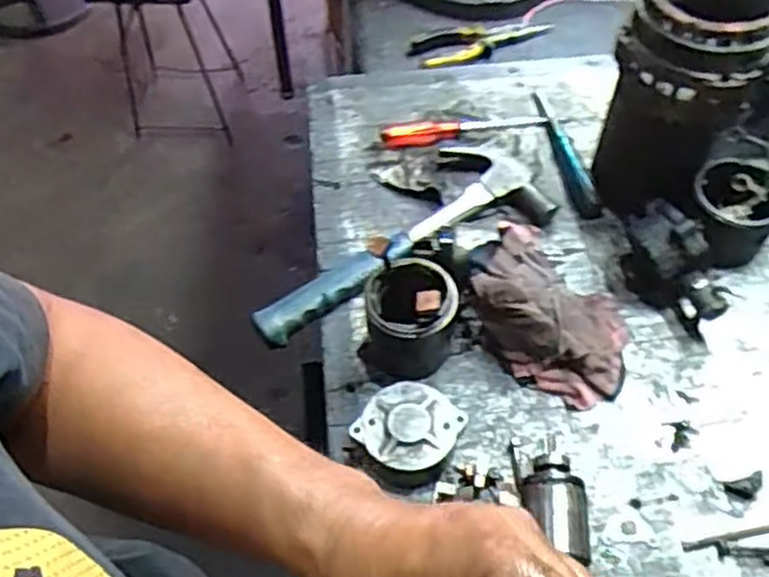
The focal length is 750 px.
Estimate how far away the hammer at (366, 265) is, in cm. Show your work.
Edge pixels: (253, 321), (538, 189)
True size across the line of sight ≈ 32.0 cm
Apparent size = √((538 - 253)² + (321 - 189)²) = 314 px
Depth = focal length × true size / apparent size = 750 × 32.0 / 314 = 76.4 cm
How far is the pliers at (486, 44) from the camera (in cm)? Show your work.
Edge pixels: (409, 47), (552, 28)
True size across the line of sight ≈ 19.2 cm
Apparent size = √((552 - 409)² + (47 - 28)²) = 144 px
Depth = focal length × true size / apparent size = 750 × 19.2 / 144 = 100.0 cm
